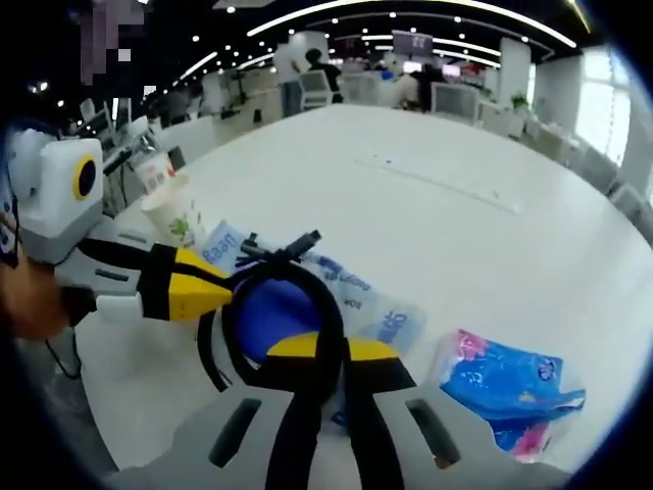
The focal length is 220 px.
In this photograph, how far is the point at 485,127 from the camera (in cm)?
179.2

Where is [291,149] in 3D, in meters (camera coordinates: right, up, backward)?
(-0.088, 0.204, -0.446)

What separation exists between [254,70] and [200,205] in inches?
199.52

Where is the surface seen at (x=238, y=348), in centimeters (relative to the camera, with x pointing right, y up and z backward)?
(-6.6, -7.7, -13.1)

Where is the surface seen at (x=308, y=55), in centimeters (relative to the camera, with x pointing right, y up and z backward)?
(-29.3, 243.4, -205.6)

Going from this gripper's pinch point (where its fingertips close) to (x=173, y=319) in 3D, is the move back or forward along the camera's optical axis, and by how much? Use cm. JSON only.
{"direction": "back", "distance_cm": 2.7}

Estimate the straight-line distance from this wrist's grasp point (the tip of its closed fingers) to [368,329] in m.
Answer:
0.026

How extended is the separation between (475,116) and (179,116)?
5.044 meters

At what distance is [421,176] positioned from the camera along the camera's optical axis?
318 millimetres

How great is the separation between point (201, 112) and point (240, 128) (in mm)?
1093

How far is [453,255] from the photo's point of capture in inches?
7.73

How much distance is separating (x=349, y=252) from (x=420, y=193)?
14.9 centimetres

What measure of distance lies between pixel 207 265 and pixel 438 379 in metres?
0.170

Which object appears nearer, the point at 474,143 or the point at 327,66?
the point at 474,143

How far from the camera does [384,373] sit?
7.4 cm

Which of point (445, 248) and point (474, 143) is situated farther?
point (474, 143)

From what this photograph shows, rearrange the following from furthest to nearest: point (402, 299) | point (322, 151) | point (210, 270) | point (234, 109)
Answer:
1. point (234, 109)
2. point (322, 151)
3. point (402, 299)
4. point (210, 270)

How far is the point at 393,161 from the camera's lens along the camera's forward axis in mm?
359

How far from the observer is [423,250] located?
0.205 metres

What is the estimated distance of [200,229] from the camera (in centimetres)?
23.0

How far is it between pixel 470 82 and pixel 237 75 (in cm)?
521.8

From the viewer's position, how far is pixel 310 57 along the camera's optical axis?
2.074 meters

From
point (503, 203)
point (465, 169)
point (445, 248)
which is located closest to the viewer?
point (445, 248)

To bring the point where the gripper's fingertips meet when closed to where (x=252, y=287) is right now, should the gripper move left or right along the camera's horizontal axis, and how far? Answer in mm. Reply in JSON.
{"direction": "left", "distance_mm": 69}

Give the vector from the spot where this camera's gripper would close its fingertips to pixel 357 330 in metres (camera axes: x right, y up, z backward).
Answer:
(0.008, -0.009, -0.019)

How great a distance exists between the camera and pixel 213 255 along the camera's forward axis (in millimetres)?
199

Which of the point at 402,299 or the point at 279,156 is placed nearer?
the point at 402,299
